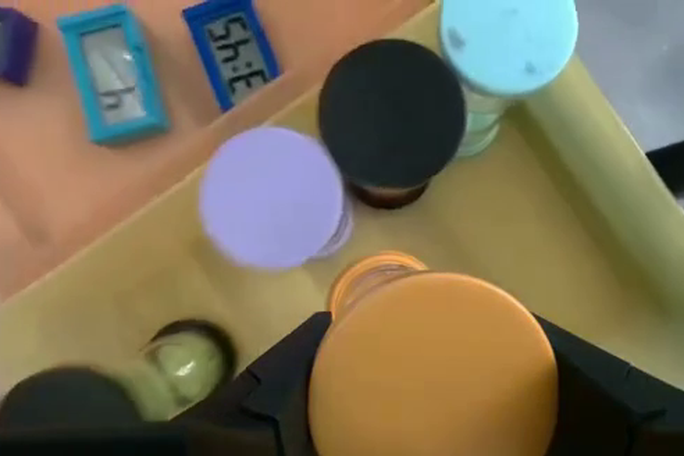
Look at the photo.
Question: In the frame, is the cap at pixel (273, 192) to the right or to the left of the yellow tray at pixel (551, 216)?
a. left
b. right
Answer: a.

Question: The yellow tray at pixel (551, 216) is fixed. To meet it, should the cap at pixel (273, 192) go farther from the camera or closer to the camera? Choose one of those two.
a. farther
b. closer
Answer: a.

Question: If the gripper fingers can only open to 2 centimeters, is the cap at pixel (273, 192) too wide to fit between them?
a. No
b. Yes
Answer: b.

